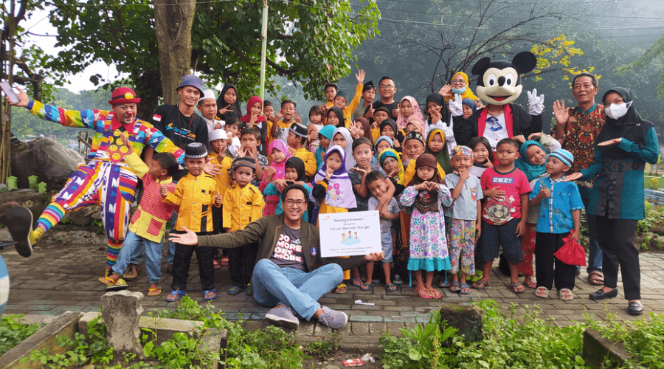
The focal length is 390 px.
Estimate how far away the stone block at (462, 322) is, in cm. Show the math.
Edges: (440, 319), (482, 319)
True size ~ 32.2 cm
Size in the image = 482 - 440 = 42 px
Depth = focal length * true size / size in the image = 390 * 32.2 / 42 = 299.0 cm
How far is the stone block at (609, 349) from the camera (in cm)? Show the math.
Edges: (583, 333), (629, 355)
True size ~ 36.5 cm
Size in the image = sqrt((629 - 583)**2 + (355 - 333)**2) = 51 px
Depth = focal length * true size / size in the image = 390 * 36.5 / 51 = 279.1 cm
